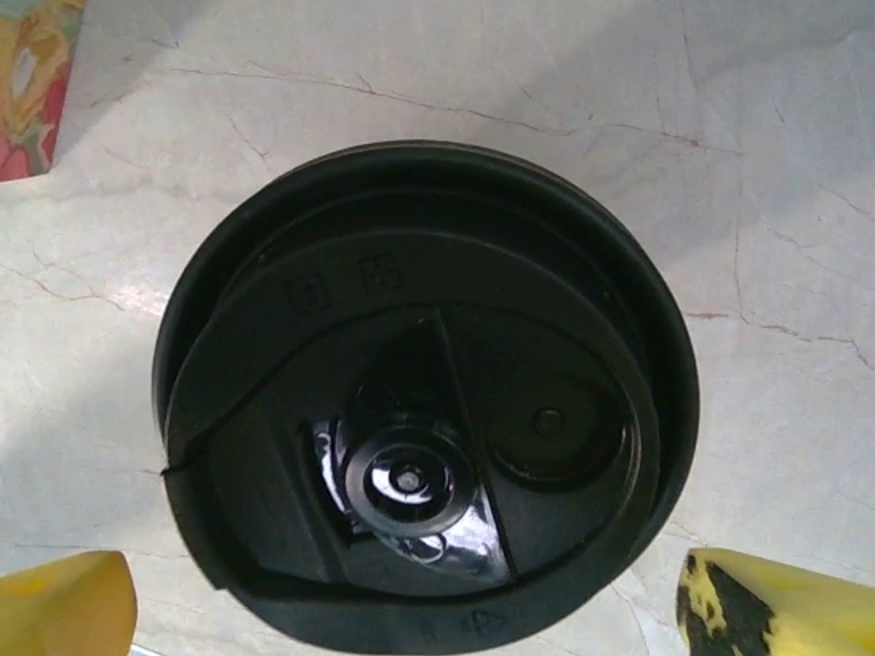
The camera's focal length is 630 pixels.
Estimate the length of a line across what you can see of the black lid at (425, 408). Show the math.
Real size ≈ 8.7 cm
Edge pixels: (425, 141), (425, 655)
Size in the image = 655 − 141 = 514 px
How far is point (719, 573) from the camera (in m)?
0.081
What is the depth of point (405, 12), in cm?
17.9
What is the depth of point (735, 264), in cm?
19.3
